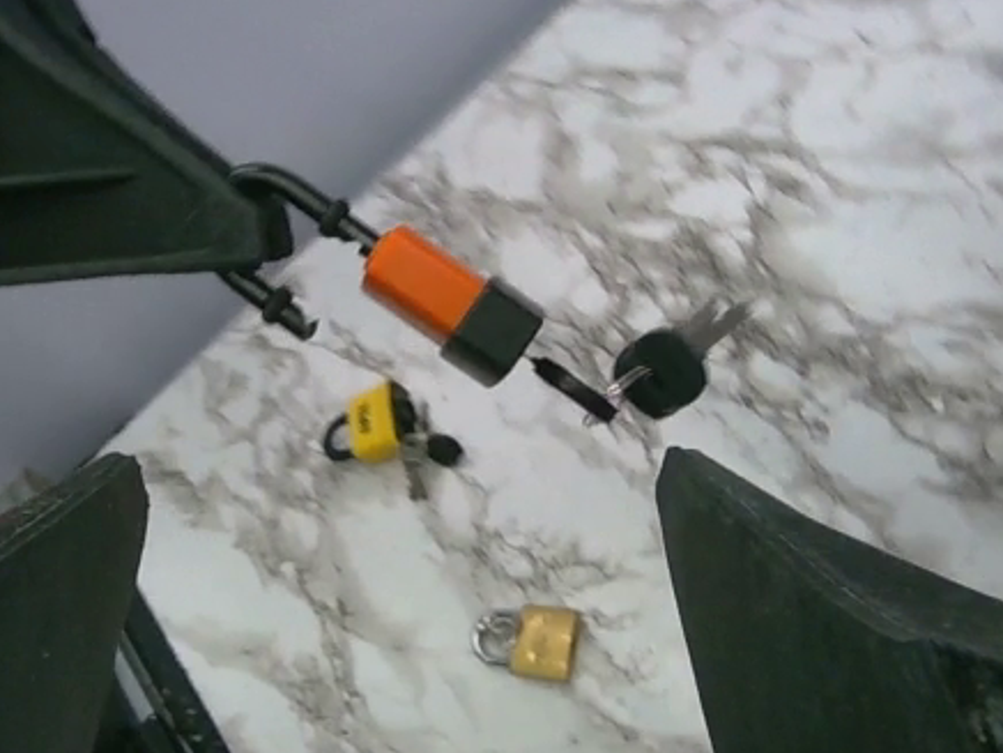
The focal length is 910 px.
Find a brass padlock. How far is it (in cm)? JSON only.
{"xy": [532, 641], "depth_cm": 46.7}
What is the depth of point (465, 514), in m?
0.542
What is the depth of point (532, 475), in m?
0.539
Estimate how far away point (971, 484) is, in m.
0.428
